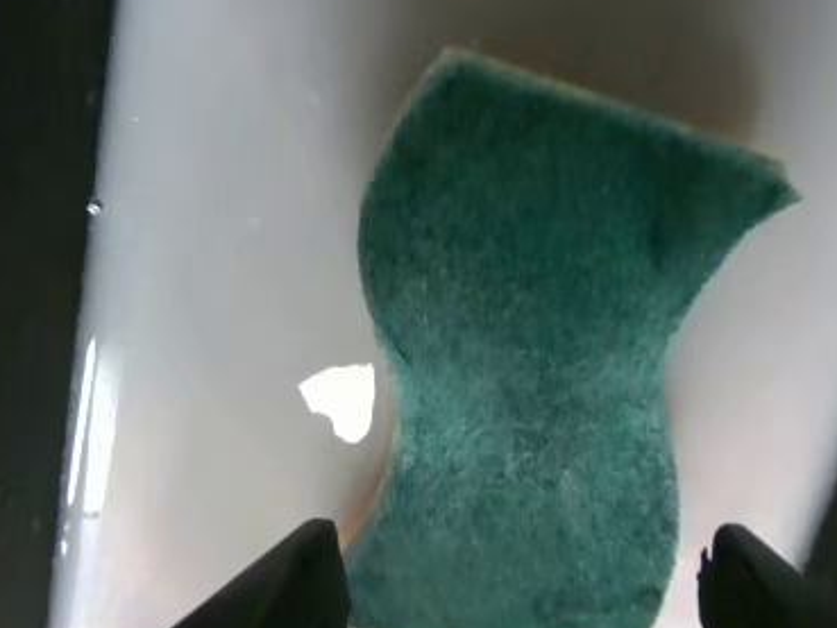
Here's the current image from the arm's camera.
the green sponge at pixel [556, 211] relative offset (hand frame)	0.2 inches right, 1.2 inches up and 1.8 inches forward.
